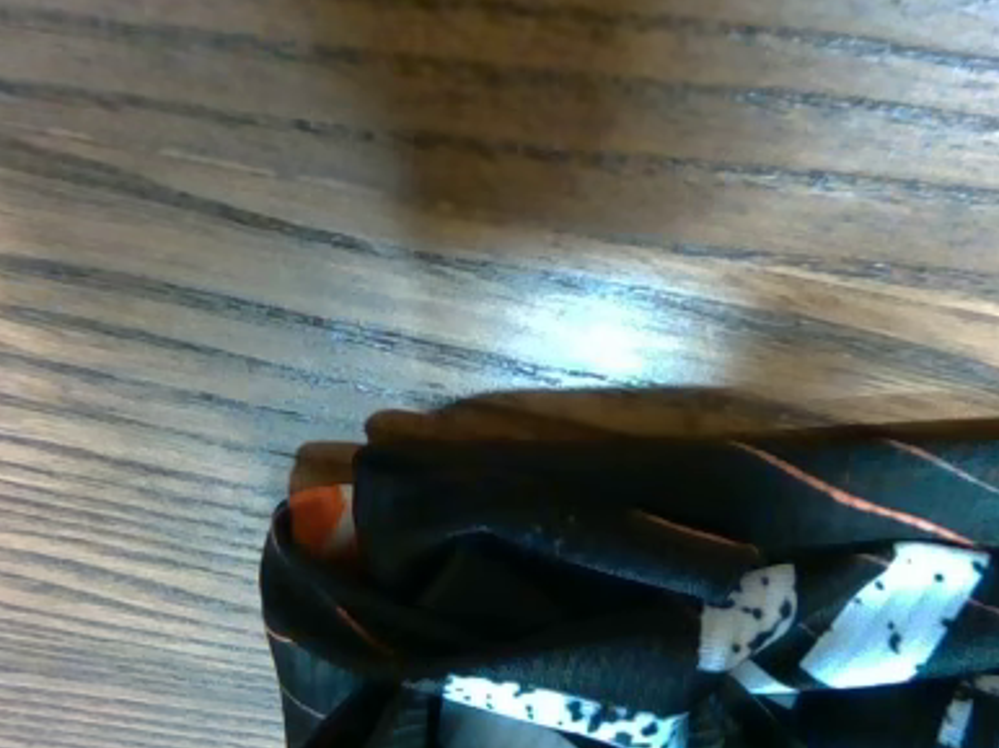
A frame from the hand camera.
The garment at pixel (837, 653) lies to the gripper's right.
